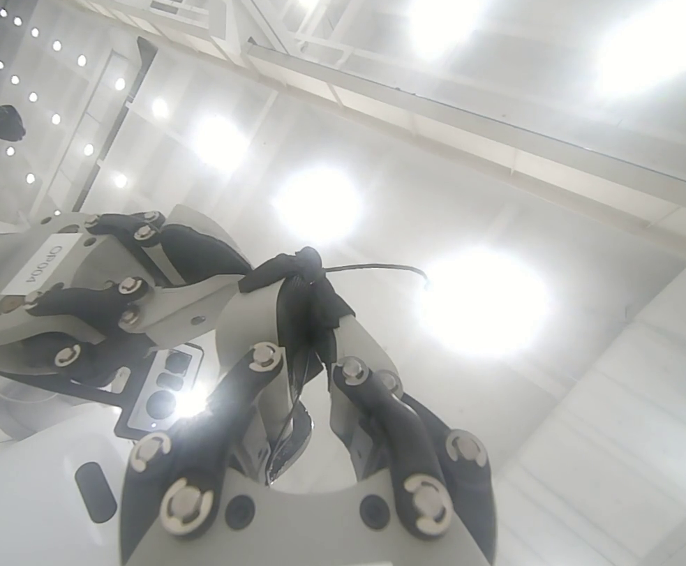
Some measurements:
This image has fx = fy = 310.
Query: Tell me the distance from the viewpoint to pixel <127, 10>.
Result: 481.0 cm
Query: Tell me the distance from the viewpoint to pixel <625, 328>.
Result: 381.6 cm
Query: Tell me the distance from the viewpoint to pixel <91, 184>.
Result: 505.3 cm
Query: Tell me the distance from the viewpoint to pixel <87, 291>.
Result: 11.0 cm
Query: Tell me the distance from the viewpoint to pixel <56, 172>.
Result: 499.3 cm
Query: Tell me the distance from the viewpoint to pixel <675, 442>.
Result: 366.6 cm
